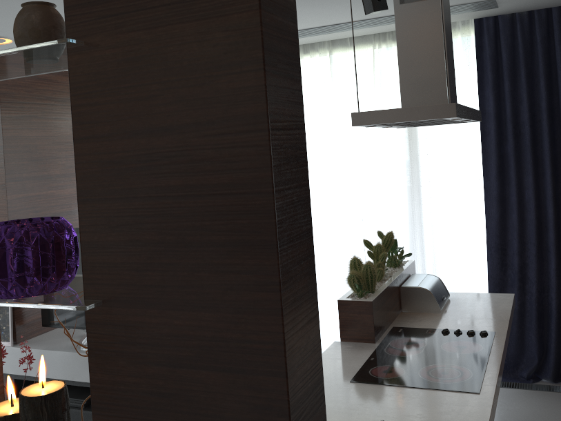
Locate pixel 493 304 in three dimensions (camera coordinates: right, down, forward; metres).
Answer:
(1.21, 0.53, 3.54)

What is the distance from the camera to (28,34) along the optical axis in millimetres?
808

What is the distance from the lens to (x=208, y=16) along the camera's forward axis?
67 cm

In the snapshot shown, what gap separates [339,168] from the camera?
4.85 m

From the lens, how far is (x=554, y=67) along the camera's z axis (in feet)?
13.5

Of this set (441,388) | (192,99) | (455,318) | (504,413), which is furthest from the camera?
(504,413)

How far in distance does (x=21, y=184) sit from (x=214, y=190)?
4.12 meters

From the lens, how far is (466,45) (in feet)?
14.1

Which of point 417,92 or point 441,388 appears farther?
point 417,92

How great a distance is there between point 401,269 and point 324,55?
1.92 m

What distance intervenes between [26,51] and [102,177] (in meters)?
0.19

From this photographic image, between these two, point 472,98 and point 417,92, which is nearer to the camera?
point 417,92

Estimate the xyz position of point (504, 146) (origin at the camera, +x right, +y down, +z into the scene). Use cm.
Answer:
(159, -45, 429)

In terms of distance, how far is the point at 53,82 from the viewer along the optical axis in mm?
4671

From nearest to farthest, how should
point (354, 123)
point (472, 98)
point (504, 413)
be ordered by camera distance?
point (354, 123) → point (504, 413) → point (472, 98)

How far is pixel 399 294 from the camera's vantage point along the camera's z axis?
3.52 meters

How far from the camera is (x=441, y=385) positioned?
2.45 meters

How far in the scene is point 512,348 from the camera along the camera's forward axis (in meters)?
4.43

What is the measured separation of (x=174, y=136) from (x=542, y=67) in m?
3.96

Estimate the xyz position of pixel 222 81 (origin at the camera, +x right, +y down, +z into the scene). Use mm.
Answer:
(-65, -144, 673)

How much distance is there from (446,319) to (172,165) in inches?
113

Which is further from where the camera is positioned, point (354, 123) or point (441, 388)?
point (354, 123)

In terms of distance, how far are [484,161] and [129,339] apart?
3954mm
